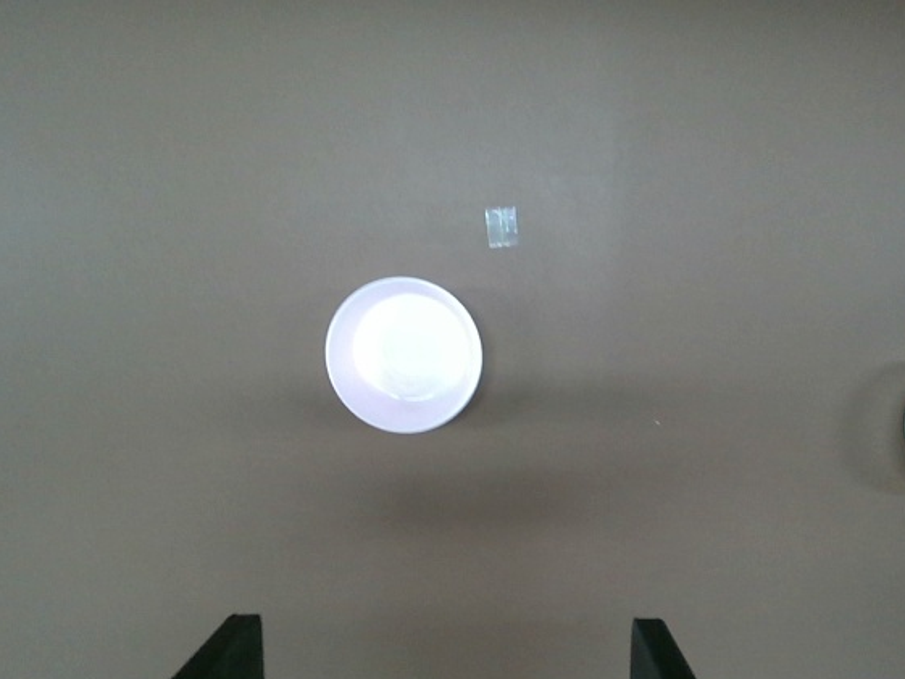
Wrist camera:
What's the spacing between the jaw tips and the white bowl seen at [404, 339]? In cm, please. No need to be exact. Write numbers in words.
thirty-seven centimetres
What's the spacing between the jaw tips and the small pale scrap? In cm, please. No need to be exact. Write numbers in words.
thirty-nine centimetres
